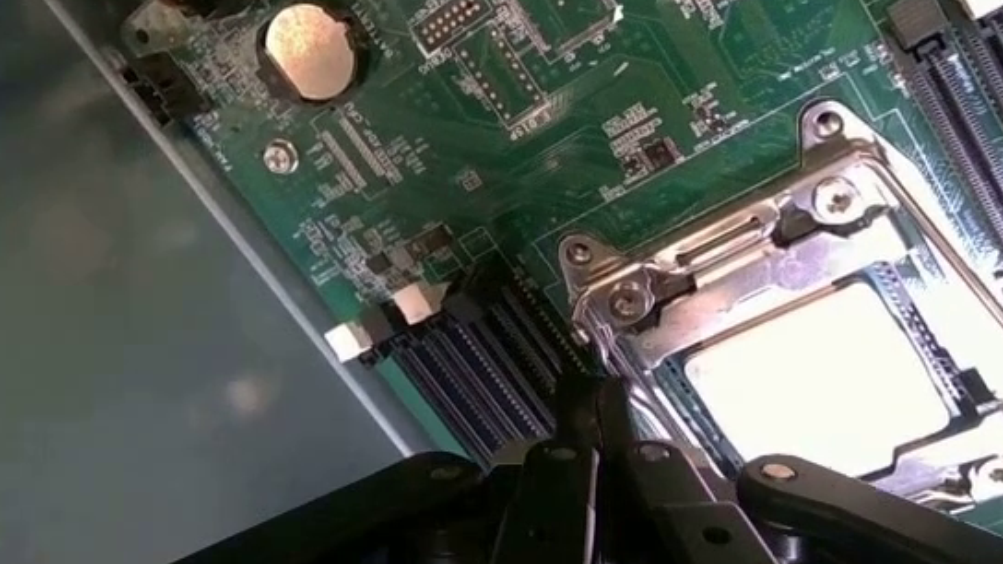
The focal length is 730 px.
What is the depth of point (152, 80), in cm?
15.5
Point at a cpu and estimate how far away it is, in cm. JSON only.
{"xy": [828, 375], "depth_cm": 14.5}
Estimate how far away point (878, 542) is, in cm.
8.5
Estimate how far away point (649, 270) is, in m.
0.15
